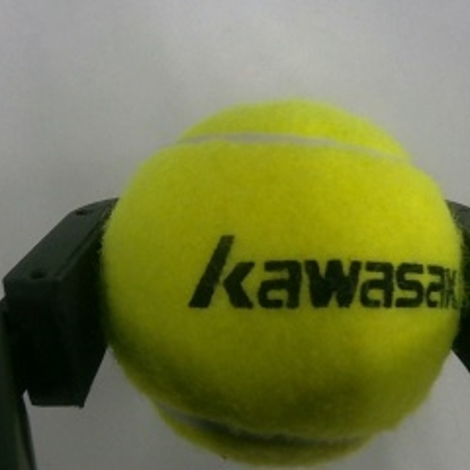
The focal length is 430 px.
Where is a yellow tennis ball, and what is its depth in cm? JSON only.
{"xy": [281, 253], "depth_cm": 6.2}
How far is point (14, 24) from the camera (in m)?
0.114
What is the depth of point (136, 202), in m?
0.073
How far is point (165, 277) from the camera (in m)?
0.066
